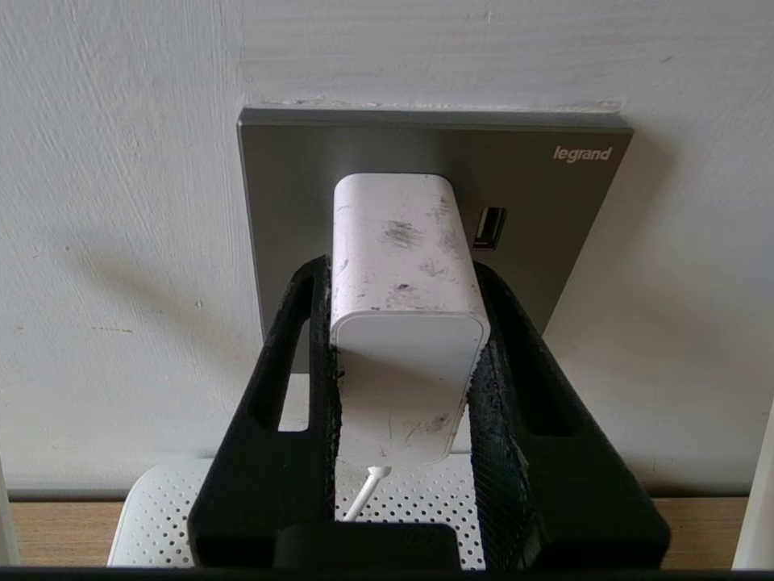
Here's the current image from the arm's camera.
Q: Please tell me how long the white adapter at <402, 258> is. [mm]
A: Somewhere around 69 millimeters.
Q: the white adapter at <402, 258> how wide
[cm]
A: Probably around 2.8 centimeters.
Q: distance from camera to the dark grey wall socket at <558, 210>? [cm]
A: The camera is 13.0 centimeters from the dark grey wall socket at <558, 210>.
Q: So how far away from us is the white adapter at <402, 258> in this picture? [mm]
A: 103 millimeters from the camera.
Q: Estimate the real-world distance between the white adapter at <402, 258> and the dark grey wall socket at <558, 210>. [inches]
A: About 2.0 inches.
